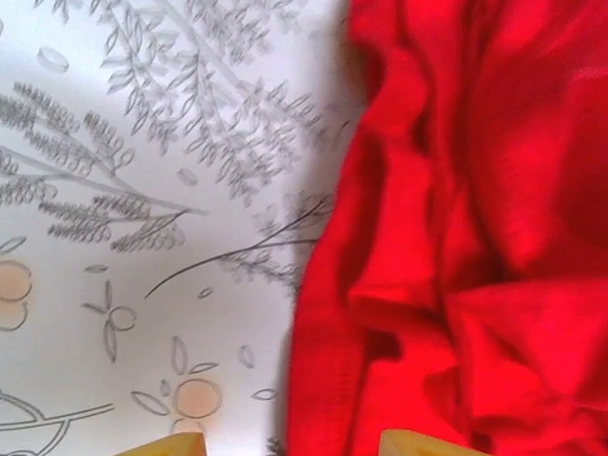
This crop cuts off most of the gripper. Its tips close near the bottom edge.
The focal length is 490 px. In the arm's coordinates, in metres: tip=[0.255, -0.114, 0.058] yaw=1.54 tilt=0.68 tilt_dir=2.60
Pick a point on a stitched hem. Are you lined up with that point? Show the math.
Stitched hem: at (318, 386)
Going straight down, the gripper lands at: (231, 415)
Gap right in the picture ~ 0.025 m
Gap up in the picture ~ 0.008 m
Picture right, in the arm's axes = (cos(yaw), sin(yaw)) = (cos(1.54), sin(1.54)) = (0.031, 1.000)
Picture up, in the arm's axes = (-sin(yaw), cos(yaw)) = (-1.000, 0.031)
Move = gap right * picture right + gap up * picture up = 0.025 * (0.031, 1.000) + 0.008 * (-1.000, 0.031) = (-0.007, 0.025) m
Target = tip + move = (0.255, -0.114) + (-0.007, 0.025) = (0.248, -0.089) m
Distance to move = sqrt((-0.007)**2 + 0.025**2) = 0.026 m
Lined up (within 0.02 m)? 0.026 >= 0.02, so no
